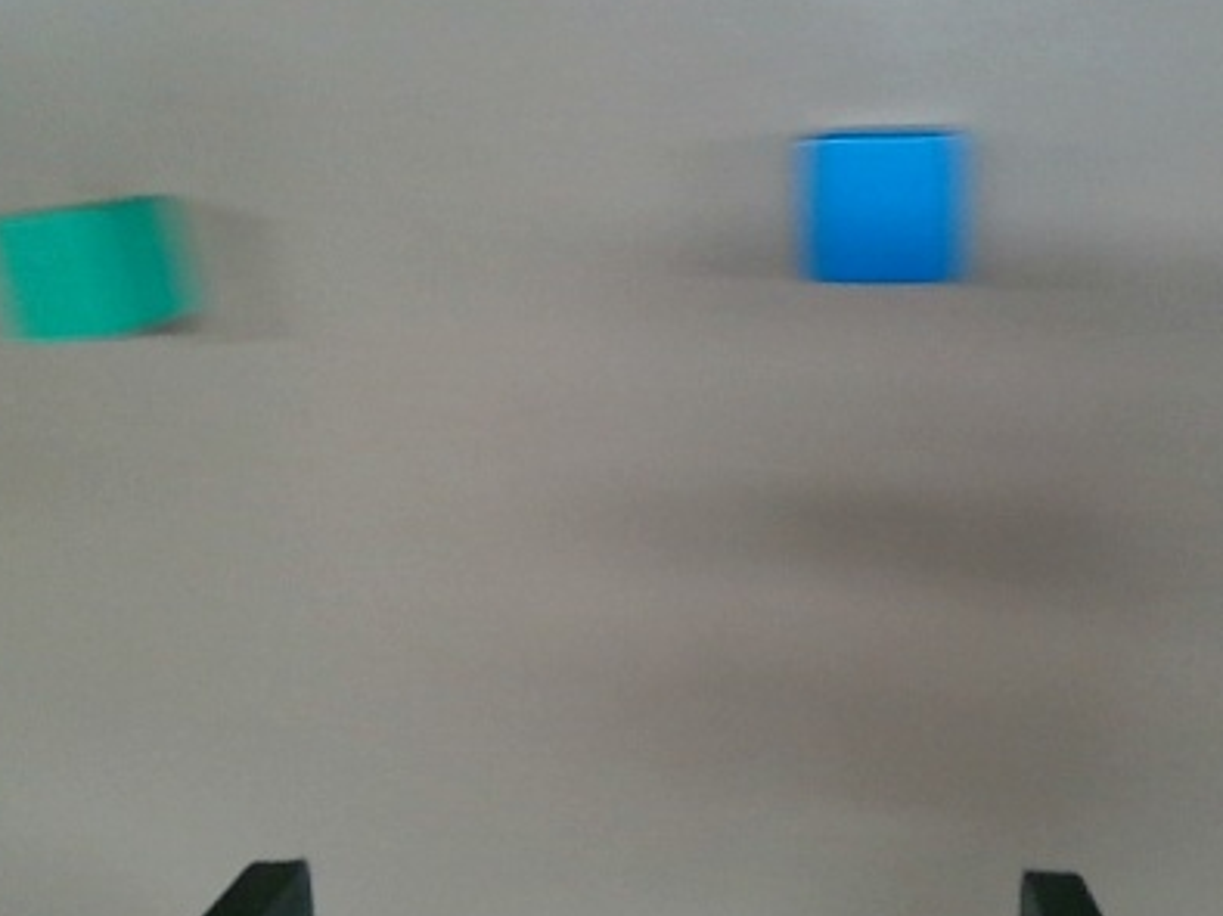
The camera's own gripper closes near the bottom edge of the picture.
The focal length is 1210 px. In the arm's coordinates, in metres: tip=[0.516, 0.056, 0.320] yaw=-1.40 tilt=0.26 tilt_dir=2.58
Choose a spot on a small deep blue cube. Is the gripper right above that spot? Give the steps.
Small deep blue cube: pixel (883, 203)
Going straight down, the gripper lands at: (862, 364)
Error right in the picture: about 0.010 m
Error up in the picture: about 0.067 m
Picture right, in the arm's axes = (cos(yaw), sin(yaw)) = (cos(-1.40), sin(-1.40)) = (0.170, -0.985)
Picture up, in the arm's axes = (-sin(yaw), cos(yaw)) = (0.985, 0.170)
Move = error right * picture right + error up * picture up = 0.010 * (0.170, -0.985) + 0.067 * (0.985, 0.170) = (0.068, 0.002) m
New position = tip + move = (0.516, 0.056) + (0.068, 0.002) = (0.584, 0.058) m
Distance to move = sqrt(0.068^2 + 0.002^2) = 0.068 m
Lined up (within 0.02 m)? 0.068 >= 0.02, so no
